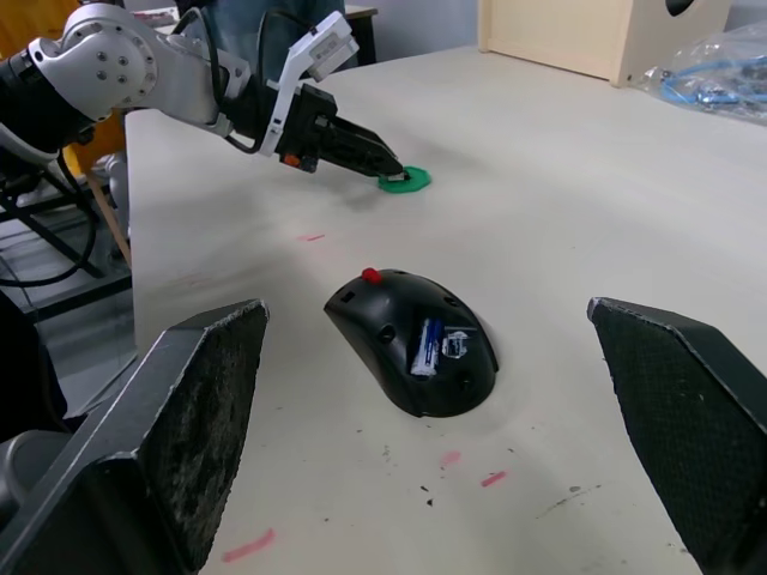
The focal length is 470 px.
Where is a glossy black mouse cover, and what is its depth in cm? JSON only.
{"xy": [416, 336], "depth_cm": 22.9}
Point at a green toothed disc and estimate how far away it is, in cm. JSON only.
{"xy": [420, 180], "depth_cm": 41.4}
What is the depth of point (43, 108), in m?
0.307
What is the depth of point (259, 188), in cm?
44.0
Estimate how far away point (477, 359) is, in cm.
22.4
